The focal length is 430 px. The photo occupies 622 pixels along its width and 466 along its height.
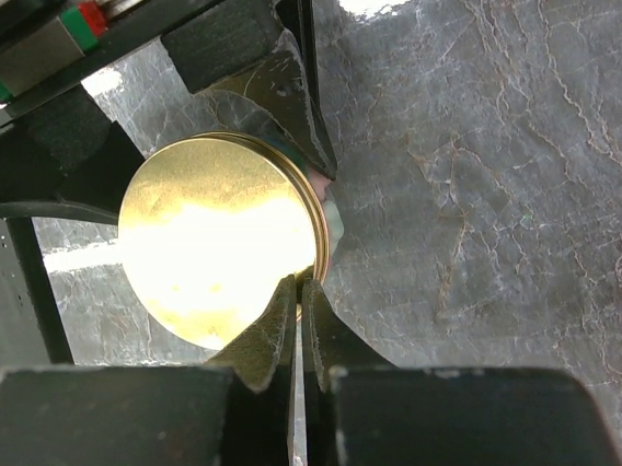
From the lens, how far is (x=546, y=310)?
0.192 metres

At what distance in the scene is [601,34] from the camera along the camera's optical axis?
6.44 inches

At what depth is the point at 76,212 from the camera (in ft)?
0.519

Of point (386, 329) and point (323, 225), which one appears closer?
point (323, 225)

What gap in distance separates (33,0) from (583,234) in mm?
200

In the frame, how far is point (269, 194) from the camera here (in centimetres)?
14.7

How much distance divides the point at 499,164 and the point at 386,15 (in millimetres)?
80

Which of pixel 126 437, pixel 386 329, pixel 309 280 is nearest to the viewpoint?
pixel 126 437

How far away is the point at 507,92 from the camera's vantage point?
0.177 m

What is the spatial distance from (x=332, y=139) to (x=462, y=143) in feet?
0.190

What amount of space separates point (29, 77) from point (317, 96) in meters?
0.115

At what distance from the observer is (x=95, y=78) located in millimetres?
229

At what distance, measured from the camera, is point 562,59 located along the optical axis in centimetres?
16.9

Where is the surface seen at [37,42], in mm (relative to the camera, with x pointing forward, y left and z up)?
(80, 52, 36)

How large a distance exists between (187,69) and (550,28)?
15.4cm

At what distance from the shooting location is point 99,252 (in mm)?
256

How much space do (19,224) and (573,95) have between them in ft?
1.032

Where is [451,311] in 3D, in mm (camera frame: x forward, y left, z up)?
(204, -67, -37)

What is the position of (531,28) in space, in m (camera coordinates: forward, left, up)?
(0.169, -0.087, 0.081)

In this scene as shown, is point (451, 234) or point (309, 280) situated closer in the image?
point (309, 280)

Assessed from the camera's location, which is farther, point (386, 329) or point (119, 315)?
point (119, 315)

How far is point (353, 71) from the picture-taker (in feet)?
0.628

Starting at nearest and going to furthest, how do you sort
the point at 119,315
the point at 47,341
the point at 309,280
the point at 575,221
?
the point at 309,280 < the point at 575,221 < the point at 119,315 < the point at 47,341
